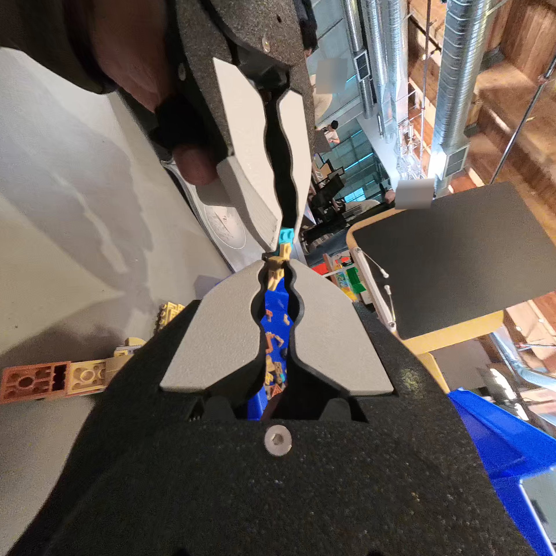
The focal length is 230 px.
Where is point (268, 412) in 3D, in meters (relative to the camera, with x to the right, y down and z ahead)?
(-0.008, 0.114, 0.197)

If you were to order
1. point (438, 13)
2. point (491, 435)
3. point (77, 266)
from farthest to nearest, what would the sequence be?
point (438, 13), point (491, 435), point (77, 266)

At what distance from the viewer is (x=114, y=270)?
0.20 m

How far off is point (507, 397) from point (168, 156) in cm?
179.2

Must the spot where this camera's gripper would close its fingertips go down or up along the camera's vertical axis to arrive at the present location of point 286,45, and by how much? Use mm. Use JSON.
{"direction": "up", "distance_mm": 122}

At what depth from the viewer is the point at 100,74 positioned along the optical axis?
0.16 meters

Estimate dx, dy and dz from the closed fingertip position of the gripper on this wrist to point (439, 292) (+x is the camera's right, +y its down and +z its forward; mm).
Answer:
(365, 42, 383)

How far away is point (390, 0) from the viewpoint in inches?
143.15

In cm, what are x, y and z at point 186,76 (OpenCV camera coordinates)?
(-3.8, -8.5, 9.9)

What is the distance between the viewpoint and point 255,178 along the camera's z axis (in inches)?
4.76

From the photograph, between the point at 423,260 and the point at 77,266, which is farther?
the point at 423,260

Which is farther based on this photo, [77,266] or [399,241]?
[399,241]

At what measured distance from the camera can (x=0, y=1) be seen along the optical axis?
0.12m

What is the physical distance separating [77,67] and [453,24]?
12.086 ft

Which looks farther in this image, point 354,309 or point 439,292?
point 439,292

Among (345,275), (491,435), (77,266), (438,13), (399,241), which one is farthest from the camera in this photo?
(438,13)

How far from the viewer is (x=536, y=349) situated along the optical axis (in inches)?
181.34

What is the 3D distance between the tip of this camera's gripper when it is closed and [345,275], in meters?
1.81

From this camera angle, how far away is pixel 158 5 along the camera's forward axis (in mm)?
110

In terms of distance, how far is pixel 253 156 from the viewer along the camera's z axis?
120mm

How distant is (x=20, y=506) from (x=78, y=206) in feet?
0.63

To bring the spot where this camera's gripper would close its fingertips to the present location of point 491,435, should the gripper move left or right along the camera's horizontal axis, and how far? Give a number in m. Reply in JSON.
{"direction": "right", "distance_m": 0.232}

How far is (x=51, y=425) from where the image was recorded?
130 millimetres

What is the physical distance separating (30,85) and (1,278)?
182mm

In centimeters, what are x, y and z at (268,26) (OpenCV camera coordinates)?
(-0.5, -13.1, 12.1)

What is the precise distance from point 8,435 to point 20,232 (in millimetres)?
120

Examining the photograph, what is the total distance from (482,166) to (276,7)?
5364 mm
